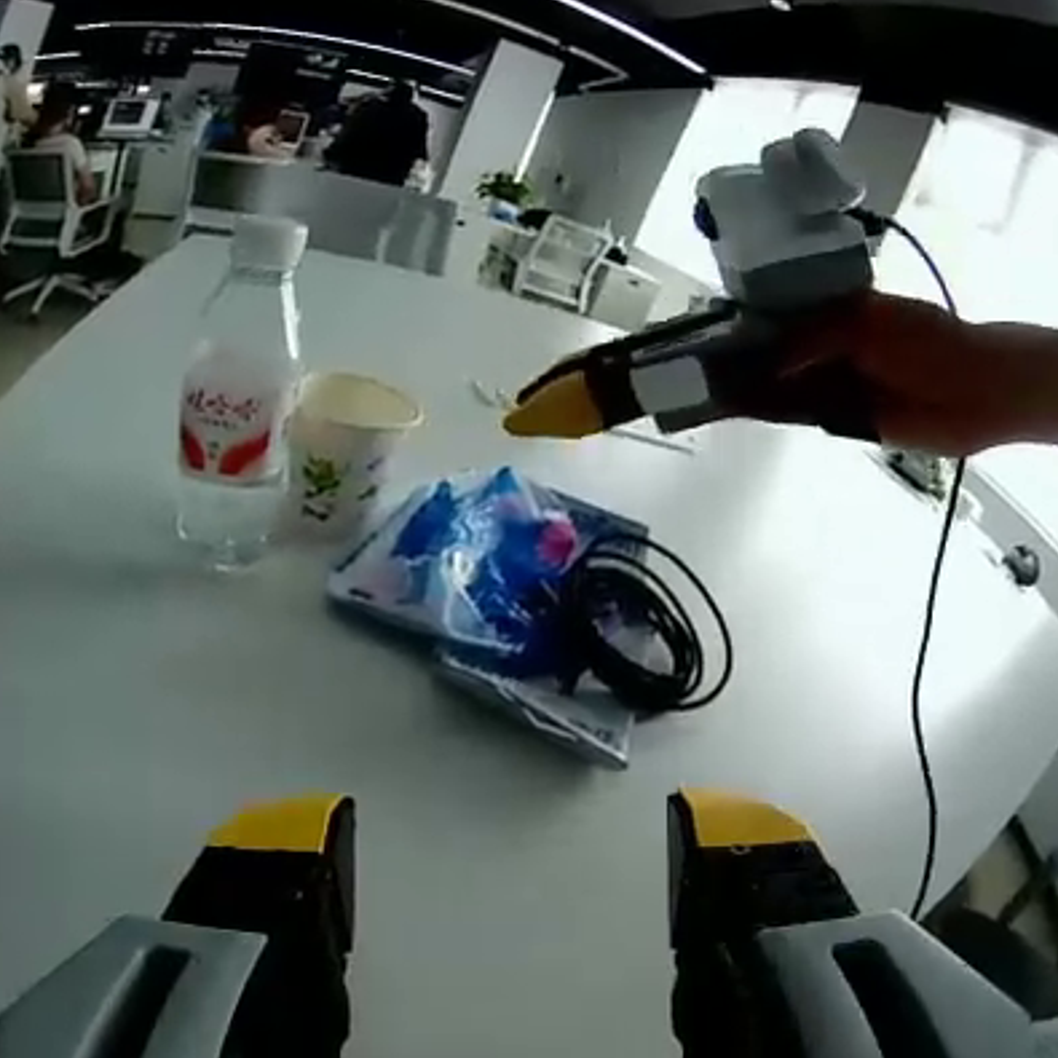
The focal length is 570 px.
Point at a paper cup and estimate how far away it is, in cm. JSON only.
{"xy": [349, 424], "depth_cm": 26.9}
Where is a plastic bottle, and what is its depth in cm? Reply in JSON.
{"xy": [242, 370], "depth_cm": 20.3}
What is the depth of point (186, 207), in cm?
184.7
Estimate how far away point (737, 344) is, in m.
0.204
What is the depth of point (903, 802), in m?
0.305
